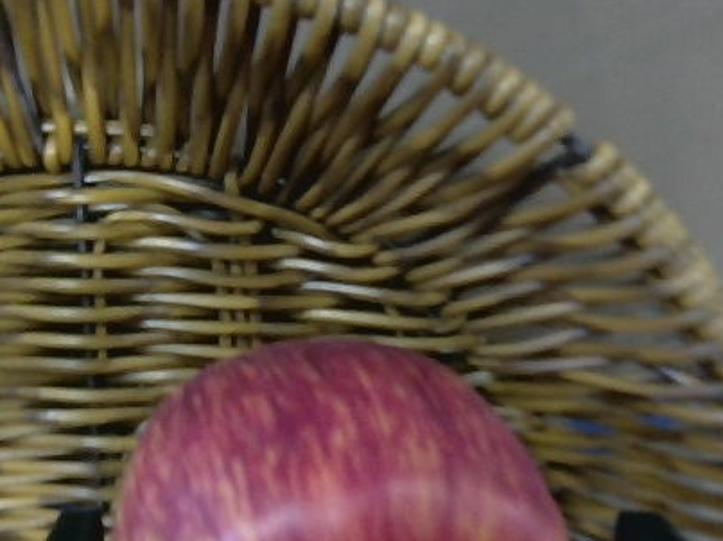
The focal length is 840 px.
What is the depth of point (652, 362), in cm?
15.5
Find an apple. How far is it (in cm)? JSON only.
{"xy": [336, 525], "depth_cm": 11.2}
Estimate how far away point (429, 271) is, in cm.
16.7
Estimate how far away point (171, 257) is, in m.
0.168
